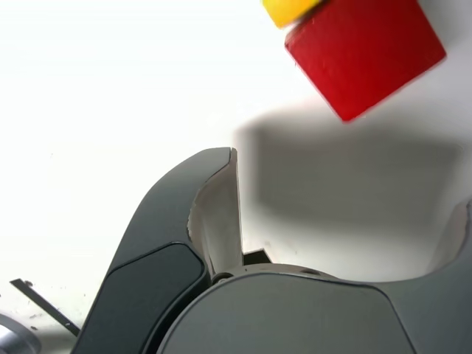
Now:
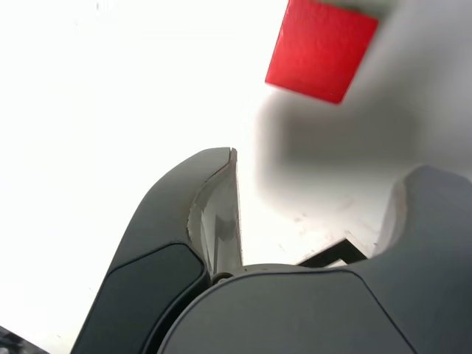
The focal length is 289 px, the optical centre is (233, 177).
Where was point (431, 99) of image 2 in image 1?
[396, 124]
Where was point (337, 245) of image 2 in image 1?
[252, 254]
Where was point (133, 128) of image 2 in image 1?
[40, 44]
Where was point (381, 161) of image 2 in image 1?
[324, 177]
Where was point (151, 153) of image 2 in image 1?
[59, 85]
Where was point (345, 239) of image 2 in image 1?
[262, 249]
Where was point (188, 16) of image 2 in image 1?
out of view
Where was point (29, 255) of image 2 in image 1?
out of view
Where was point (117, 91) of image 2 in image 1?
out of view
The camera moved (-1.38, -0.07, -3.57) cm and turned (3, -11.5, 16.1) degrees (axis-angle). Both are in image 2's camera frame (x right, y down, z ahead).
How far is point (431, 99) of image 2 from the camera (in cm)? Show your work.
Match in image 1: (396, 124)
Lens distortion: small
Without the rotation = (396, 124) rotated by (-3, 11.5, -16.1) degrees = (456, 76)
Parallax in x = 456 − 431 = 25 px
Pixels from centre = 456 − 233 = 223 px
Depth = (focal length × move right − pixels from centre × move ahead) ÷ parallax = (289 × (-1.38) − 223 × (-3.57)) ÷ 25 = (-398.82 − (-796.11)) ÷ 25 = 397.29 ÷ 25 = 15.9 cm
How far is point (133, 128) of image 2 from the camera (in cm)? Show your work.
Match in image 1: (40, 44)
Lens distortion: small
Without the rotation = (40, 44) rotated by (-3, 11.5, -16.1) degrees = (94, 119)
Parallax in x = 94 − 133 = -39 px
Pixels from centre = 94 − 233 = -139 px
Depth = (focal length × move right − pixels from centre × move ahead) ÷ parallax = (289 × (-1.38) − (-139) × (-3.57)) ÷ (-39) = (-398.82 − 496.23) ÷ (-39) = -895.05 ÷ (-39) = 22.9 cm
